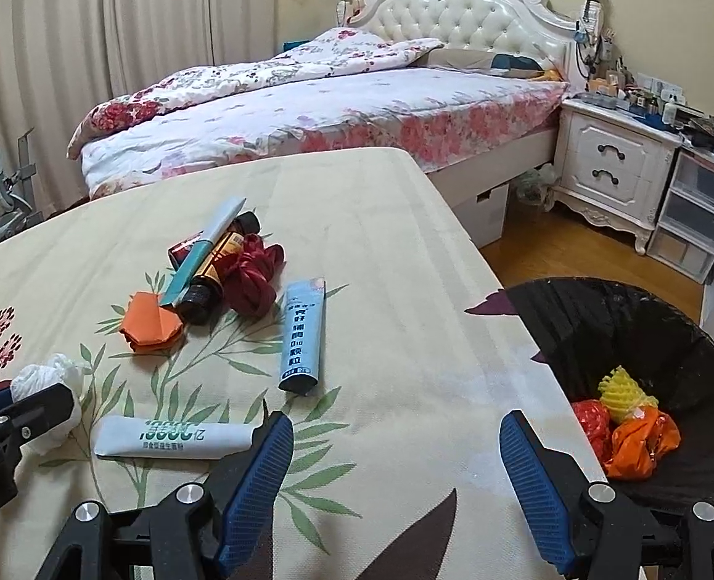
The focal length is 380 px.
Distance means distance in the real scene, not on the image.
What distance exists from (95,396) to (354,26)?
2.91 meters

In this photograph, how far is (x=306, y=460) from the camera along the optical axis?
139 millimetres

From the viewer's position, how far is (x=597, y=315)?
31.8cm

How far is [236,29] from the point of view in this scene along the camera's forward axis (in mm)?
2353

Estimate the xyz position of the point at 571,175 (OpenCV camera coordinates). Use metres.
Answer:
(0.912, -0.517, 1.409)

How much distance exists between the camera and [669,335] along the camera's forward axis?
27.9 cm

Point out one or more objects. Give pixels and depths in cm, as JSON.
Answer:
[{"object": "black trash bin", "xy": [674, 320], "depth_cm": 27.3}]

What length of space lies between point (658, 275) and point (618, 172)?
1.499ft

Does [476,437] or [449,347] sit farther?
[449,347]

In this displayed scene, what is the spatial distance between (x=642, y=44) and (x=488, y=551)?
2.09 meters

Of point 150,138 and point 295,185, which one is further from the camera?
point 150,138

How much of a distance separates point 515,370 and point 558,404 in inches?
1.05

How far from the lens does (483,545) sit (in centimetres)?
10.5

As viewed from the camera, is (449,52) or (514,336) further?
(449,52)

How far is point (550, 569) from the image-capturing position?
9.2cm

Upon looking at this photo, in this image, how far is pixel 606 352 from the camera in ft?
1.03

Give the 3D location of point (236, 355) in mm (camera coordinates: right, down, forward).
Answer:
(-63, 33, 188)

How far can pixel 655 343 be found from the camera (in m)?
0.29
